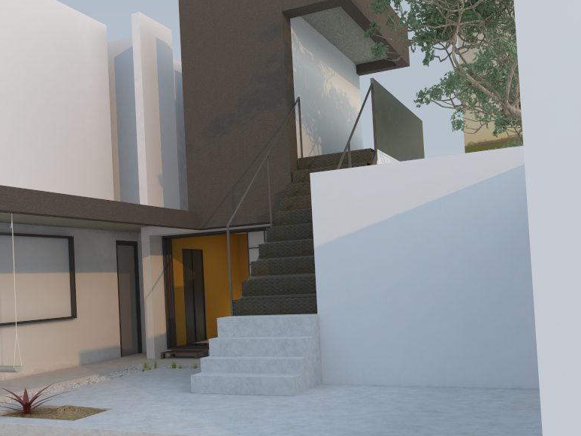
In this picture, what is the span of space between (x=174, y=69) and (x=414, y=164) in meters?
8.20

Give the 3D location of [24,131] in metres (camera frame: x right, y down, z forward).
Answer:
(-3.91, -1.28, 9.69)

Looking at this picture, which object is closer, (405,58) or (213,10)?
(213,10)

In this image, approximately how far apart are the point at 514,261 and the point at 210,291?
729 centimetres

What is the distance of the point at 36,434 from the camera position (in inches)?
213

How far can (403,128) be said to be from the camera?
11.2 meters

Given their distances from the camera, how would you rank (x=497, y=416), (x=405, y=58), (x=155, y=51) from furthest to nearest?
(x=405, y=58), (x=155, y=51), (x=497, y=416)

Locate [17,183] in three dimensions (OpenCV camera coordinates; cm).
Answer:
(-394, -51, 947)

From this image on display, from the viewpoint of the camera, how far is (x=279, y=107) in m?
9.75

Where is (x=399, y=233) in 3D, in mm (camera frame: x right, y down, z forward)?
(1093, 158, 6730)

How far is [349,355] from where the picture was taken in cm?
685

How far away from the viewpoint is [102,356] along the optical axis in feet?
35.3

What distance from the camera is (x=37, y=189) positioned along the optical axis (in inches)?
387

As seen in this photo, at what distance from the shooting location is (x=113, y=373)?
9.24 meters

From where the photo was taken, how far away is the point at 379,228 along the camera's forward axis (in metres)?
6.81

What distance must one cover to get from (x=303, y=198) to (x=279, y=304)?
202 centimetres

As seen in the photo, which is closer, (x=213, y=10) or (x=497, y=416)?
(x=497, y=416)

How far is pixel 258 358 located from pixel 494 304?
2369 millimetres

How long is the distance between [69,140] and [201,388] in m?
5.56

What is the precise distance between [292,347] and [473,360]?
176 centimetres

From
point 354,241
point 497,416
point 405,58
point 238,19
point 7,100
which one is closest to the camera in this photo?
point 497,416

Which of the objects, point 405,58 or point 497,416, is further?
point 405,58

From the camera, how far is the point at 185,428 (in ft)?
16.5
